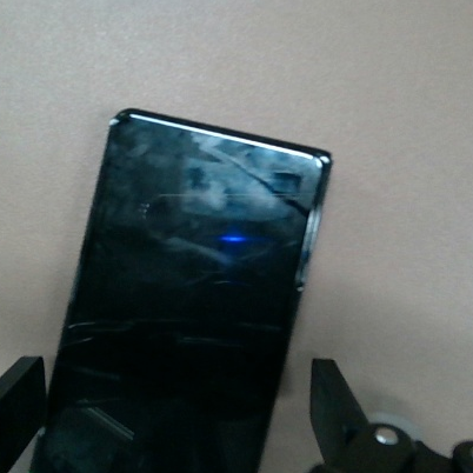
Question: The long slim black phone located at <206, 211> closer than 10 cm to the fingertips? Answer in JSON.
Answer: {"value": true}

